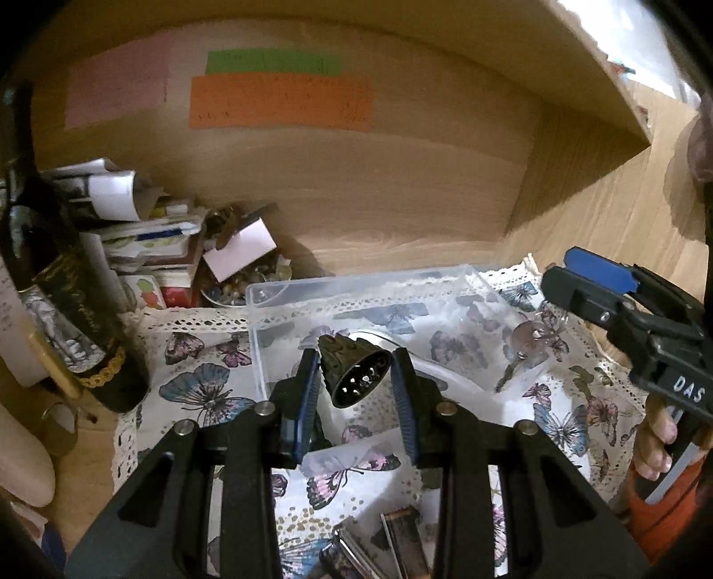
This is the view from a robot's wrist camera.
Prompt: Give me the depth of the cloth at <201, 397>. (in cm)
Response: About 20.1 cm

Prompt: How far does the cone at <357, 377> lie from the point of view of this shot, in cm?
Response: About 10.3 cm

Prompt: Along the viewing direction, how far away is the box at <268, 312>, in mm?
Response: About 269 mm

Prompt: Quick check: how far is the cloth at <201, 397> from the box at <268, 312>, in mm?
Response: About 110 mm

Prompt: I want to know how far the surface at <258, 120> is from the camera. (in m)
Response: About 0.241 m

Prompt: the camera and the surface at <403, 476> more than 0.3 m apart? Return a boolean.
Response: False

